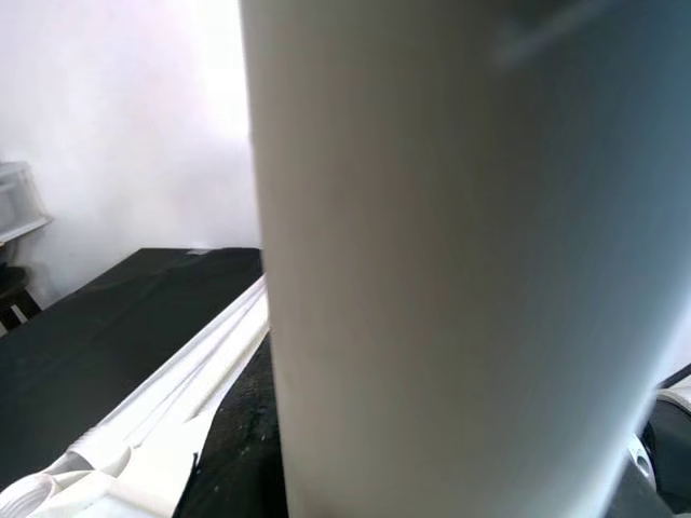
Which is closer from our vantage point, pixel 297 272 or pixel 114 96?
pixel 297 272

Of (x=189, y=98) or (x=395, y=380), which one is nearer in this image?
(x=395, y=380)

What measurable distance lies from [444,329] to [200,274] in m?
0.844

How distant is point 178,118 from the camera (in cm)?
79.8

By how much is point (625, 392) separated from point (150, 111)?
891mm

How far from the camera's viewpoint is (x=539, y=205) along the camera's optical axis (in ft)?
0.147

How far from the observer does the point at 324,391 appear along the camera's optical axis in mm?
54

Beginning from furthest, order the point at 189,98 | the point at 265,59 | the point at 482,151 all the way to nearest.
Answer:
the point at 189,98
the point at 265,59
the point at 482,151

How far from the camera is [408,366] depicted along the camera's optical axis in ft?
0.161

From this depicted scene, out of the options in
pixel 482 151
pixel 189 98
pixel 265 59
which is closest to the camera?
pixel 482 151

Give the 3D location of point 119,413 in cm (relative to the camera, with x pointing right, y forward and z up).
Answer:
(-28.0, 53.6, -19.3)

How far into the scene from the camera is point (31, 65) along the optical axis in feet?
2.687

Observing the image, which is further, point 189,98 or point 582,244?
point 189,98

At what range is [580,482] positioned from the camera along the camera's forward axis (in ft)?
0.190

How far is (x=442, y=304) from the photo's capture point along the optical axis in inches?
1.86

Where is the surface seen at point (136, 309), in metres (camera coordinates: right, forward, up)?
(-0.384, 0.796, -0.096)

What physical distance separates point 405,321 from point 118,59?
0.919 metres

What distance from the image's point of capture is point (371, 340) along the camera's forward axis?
0.163 ft

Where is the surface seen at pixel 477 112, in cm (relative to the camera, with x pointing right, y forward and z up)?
(1.3, 4.2, 1.4)

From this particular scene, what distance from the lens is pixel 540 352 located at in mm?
50

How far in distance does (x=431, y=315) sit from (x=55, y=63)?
1.007 m

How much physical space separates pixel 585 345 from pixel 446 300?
0.064 feet
